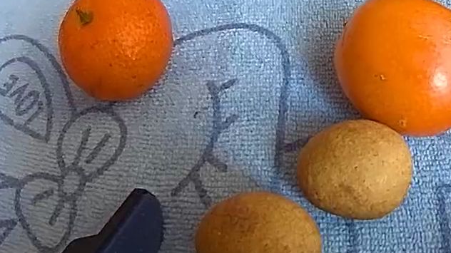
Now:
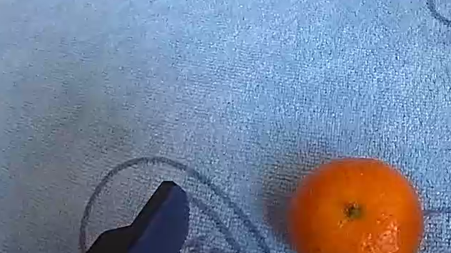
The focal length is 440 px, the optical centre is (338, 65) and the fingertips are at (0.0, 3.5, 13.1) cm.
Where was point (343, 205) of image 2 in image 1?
[78, 14]
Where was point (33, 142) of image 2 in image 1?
out of view
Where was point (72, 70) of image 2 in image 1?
out of view
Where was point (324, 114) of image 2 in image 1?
out of view
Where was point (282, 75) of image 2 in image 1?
out of view
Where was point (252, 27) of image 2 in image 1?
out of view
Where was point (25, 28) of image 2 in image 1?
out of view
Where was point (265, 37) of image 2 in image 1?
out of view
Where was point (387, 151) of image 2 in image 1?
out of view
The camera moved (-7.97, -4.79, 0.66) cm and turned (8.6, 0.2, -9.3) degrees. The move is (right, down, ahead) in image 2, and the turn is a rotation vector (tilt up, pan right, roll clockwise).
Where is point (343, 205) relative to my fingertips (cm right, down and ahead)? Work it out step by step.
In image 1: (78, 14)
Lens distortion: too large to triangulate
Depth ≈ 11.3 cm
Right of the camera = (x - centre x) * depth / focal length = (343 - 338) * 11.3 / 440 = 0.1 cm
Down from the camera = (y - centre y) * depth / focal length = (205 - 65) * 11.3 / 440 = 3.6 cm
From the fingertips = (right, down, depth) - fingertips = (0.1, 3.6, 11.3) - (0.0, 3.5, 13.1) = (0.1, 0.1, -1.8) cm
Would closing now pinch that exact spot? yes
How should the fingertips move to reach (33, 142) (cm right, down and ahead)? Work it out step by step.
In image 1: out of view, so can't triangulate
Depth ≈ 14.5 cm
Right of the camera ≈ -12.4 cm
Down from the camera ≈ 3.1 cm
From the fingertips = (right, down, depth) - fingertips = (-12.4, 3.1, 14.5) - (0.0, 3.5, 13.1) = (-12.4, -0.4, 1.4) cm
Would closing now pinch that exact spot? no
